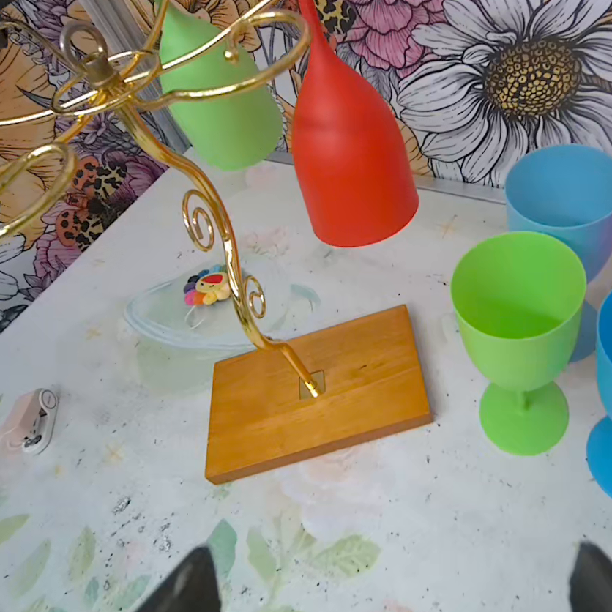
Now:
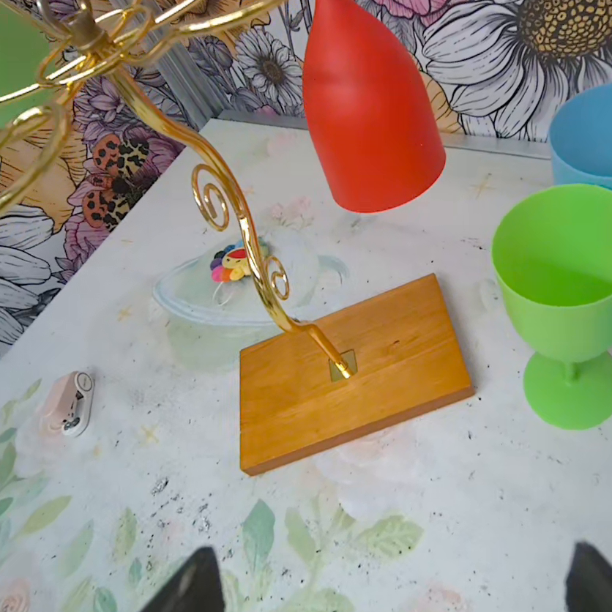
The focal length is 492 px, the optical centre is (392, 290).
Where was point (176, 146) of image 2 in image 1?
[155, 170]
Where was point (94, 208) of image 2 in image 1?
[68, 227]
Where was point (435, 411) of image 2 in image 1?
[396, 436]
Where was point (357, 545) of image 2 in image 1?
[317, 563]
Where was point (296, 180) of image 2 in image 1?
[272, 210]
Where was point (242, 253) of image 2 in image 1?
[217, 278]
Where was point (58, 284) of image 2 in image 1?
[25, 301]
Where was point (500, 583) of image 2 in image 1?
[451, 600]
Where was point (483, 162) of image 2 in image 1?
[450, 204]
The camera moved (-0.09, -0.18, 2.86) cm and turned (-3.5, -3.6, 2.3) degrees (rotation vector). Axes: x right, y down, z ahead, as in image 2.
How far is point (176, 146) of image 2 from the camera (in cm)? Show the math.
Same point in image 1: (155, 170)
Lens distortion: small, but non-square pixels can throw off triangulation
Depth by eye ≈ 85.9 cm
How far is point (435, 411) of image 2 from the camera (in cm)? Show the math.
Same point in image 1: (396, 436)
Lens distortion: small, but non-square pixels can throw off triangulation
Depth by eye ≈ 42.2 cm
